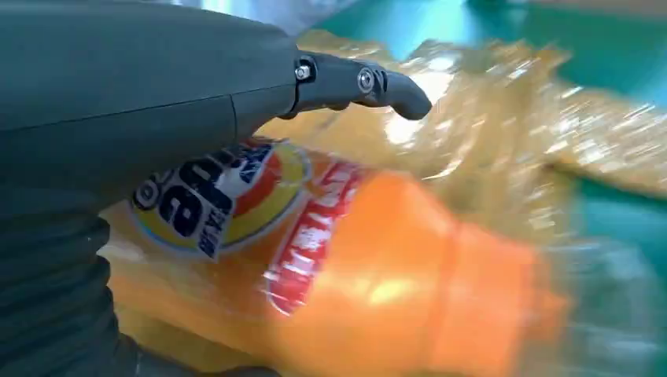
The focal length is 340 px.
Operator: please estimate depth for point (646, 100)
Robot: 296 millimetres
